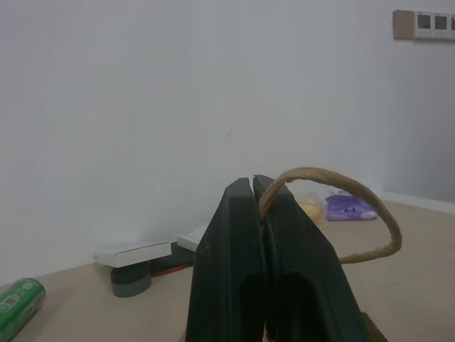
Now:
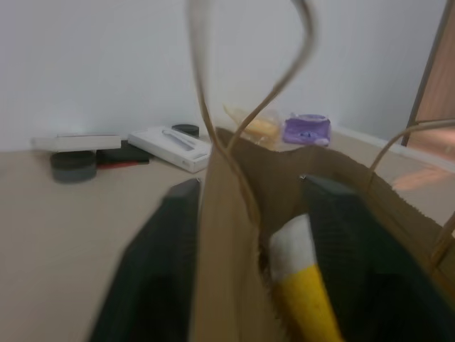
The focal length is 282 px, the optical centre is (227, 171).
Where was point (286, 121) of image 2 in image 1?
[326, 199]
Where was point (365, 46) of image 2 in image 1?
[389, 113]
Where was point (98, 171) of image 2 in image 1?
[152, 279]
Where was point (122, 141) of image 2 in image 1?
[172, 244]
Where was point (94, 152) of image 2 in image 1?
[148, 261]
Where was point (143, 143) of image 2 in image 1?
[191, 245]
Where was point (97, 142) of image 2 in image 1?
[150, 253]
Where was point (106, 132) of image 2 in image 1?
[157, 236]
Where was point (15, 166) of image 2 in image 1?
[81, 283]
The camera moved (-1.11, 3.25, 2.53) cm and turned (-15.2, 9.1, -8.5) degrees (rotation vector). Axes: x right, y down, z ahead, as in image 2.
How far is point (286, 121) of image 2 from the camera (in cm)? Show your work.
Same point in image 1: (326, 199)
Lens distortion: small
Corrected for the turn = (326, 199) rotated by (15.2, -9.1, 8.5) degrees = (279, 135)
Disparity in y = 135 − 121 = 14 px
Pixels from centre = 135 − 171 = -36 px
Depth = (focal length × move down − pixels from centre × move ahead) / disparity = (282 × 3.25 − (-36) × 2.53) / 14 = (916.5 − (-91.08)) / 14 = 1007.58 / 14 = 72.0 cm
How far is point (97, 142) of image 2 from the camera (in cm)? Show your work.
Same point in image 1: (150, 253)
Lens distortion: small
Corrected for the turn = (150, 253) rotated by (15.2, -9.1, 8.5) degrees = (97, 163)
Disparity in y = 163 − 142 = 21 px
Pixels from centre = 163 − 171 = -8 px
Depth = (focal length × move down − pixels from centre × move ahead) / disparity = (282 × 3.25 − (-8) × 2.53) / 21 = (916.5 − (-20.24)) / 21 = 936.74 / 21 = 44.6 cm
